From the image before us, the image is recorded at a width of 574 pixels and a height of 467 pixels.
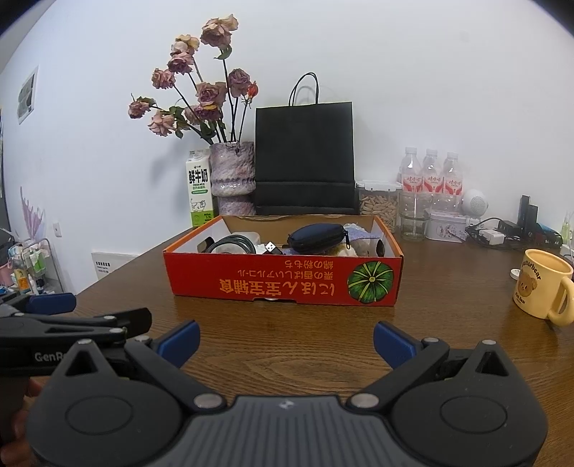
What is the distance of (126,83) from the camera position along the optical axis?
0.758 metres

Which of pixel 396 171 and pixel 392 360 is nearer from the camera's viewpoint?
pixel 392 360

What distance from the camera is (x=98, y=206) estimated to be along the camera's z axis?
1.010 meters

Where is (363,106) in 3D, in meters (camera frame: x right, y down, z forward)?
(0.212, -0.428, 0.636)

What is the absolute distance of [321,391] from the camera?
21.6cm

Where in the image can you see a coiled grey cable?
(230, 244)

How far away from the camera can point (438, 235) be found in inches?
23.01

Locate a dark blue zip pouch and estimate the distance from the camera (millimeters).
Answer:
(316, 237), 333 millimeters

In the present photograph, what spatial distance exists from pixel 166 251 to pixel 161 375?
0.334 metres

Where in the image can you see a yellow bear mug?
[542, 287]

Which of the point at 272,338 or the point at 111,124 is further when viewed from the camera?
the point at 111,124

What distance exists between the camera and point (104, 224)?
103.5 cm

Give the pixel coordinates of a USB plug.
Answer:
(271, 247)

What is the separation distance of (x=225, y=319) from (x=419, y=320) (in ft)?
0.807

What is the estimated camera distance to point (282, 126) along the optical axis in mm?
616

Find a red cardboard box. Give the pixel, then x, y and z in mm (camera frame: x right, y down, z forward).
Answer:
[280,284], at (-10, 32, 345)

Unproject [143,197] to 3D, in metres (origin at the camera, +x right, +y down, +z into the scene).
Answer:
(-0.571, -0.247, 0.925)

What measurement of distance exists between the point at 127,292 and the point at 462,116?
3.026ft

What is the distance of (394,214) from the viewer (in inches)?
24.66

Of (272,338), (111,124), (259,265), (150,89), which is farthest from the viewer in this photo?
(111,124)

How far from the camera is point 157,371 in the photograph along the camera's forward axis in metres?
0.064

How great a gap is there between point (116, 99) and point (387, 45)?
103.8cm
